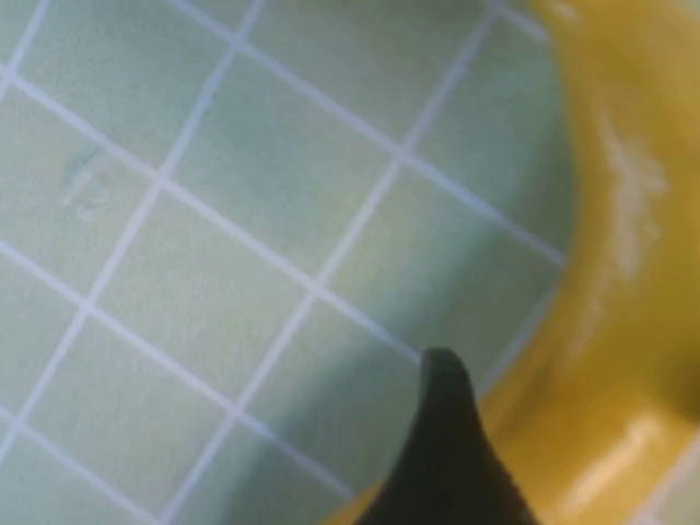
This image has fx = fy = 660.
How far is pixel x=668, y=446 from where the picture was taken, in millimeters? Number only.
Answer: 144
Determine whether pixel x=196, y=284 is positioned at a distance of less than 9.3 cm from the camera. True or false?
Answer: False
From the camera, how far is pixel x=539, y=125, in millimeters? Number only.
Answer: 163
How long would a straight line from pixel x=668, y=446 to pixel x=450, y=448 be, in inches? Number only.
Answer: 3.4
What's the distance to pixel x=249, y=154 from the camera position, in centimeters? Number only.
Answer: 17.5
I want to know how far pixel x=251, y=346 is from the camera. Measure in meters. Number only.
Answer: 0.184
